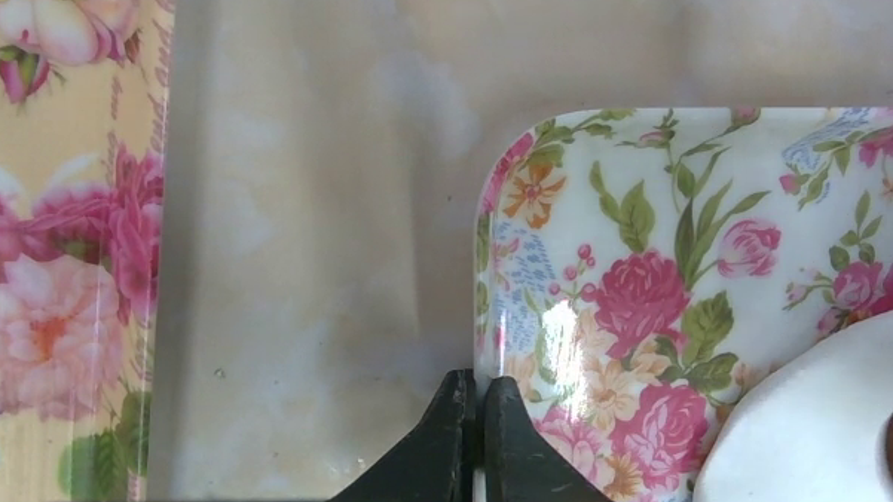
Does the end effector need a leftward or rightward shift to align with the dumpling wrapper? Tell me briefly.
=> Easy: right.
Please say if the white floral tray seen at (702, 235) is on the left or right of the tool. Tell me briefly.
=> right
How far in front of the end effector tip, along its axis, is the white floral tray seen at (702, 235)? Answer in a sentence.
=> The white floral tray seen at (702, 235) is 3.8 centimeters ahead.
